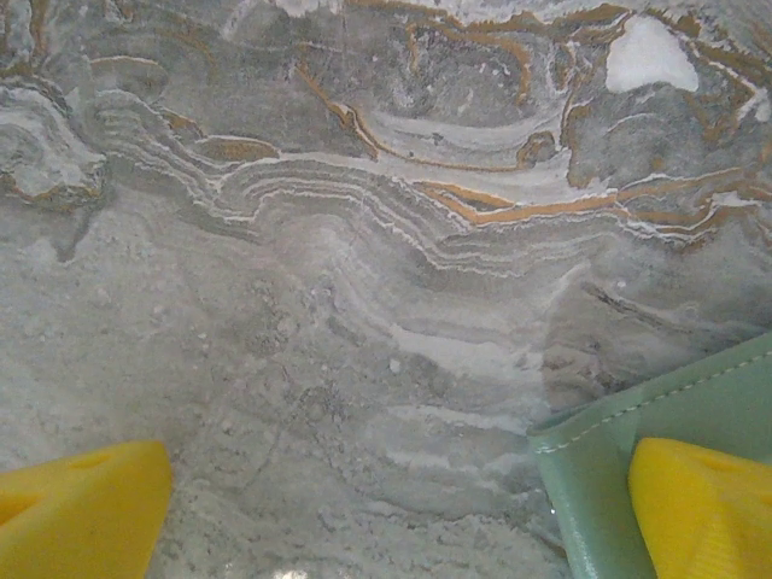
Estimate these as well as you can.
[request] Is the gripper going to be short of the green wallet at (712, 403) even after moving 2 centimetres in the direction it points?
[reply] nope
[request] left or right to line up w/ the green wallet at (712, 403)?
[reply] I'm going with right.
